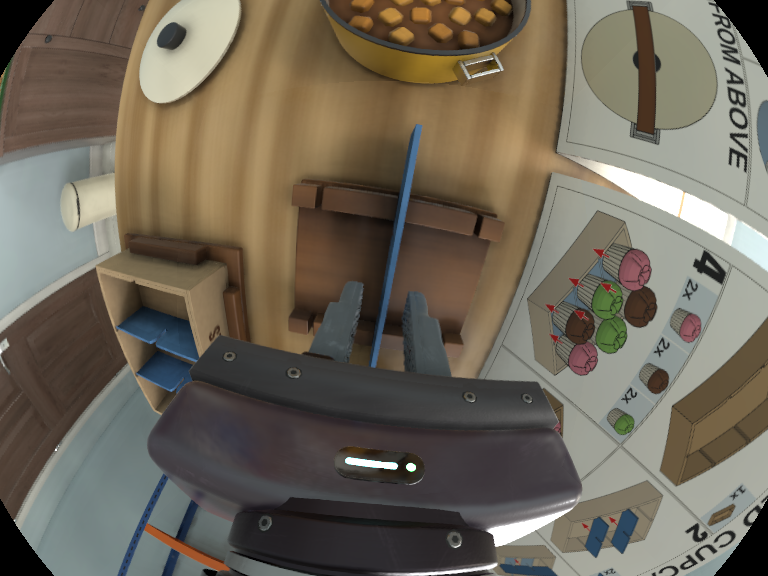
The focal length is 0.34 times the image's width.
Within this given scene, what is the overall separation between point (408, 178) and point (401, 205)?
0.045 ft

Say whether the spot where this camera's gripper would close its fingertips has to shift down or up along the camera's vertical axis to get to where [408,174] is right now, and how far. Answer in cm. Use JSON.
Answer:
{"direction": "up", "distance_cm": 6.2}

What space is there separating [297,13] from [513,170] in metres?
0.197

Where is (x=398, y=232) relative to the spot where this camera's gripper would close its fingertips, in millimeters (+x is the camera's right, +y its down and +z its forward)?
(8, -35, -35)

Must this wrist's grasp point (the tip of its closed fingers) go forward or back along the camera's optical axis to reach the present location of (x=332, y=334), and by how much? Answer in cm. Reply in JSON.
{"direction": "back", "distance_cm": 5.7}

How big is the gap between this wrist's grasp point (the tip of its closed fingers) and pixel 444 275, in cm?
5.1

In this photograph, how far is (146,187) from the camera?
162 millimetres

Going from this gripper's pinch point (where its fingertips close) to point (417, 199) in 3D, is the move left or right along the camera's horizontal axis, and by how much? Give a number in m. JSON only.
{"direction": "right", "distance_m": 0.022}

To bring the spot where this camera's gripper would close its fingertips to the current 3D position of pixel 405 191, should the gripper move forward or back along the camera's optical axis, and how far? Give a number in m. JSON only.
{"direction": "back", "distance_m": 0.043}

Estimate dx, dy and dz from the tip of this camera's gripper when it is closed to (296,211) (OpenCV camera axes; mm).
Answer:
(-62, -62, 11)

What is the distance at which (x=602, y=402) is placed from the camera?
0.403 ft

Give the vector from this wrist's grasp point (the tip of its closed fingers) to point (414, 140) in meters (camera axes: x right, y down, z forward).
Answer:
(0.015, -0.077, -0.054)

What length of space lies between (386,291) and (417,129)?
85 millimetres

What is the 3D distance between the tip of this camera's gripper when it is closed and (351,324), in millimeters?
49

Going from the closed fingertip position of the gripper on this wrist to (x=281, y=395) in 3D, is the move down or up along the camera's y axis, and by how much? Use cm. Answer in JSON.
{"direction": "down", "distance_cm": 1.9}

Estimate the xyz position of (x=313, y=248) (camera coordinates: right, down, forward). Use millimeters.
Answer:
(-50, -28, 180)

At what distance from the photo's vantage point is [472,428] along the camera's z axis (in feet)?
0.198

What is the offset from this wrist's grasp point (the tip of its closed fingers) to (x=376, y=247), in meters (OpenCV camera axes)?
(-0.005, -0.035, 0.014)

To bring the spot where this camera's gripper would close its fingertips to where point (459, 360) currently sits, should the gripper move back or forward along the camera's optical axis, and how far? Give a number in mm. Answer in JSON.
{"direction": "forward", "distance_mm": 62}

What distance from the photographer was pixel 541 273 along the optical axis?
0.168m
